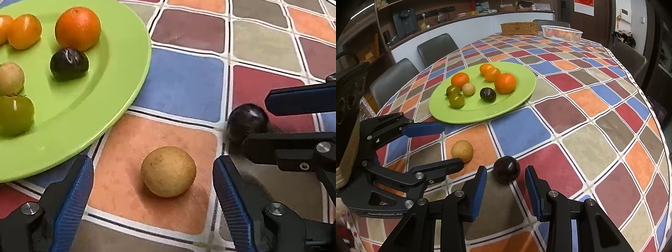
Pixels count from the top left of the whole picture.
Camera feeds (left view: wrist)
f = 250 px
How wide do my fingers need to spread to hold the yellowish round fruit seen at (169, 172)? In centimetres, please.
2.9
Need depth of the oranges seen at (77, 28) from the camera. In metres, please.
0.189
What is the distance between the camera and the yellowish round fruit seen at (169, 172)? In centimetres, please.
12.0
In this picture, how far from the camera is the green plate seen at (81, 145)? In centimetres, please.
13.2
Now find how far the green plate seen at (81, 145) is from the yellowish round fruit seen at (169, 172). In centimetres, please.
4.9
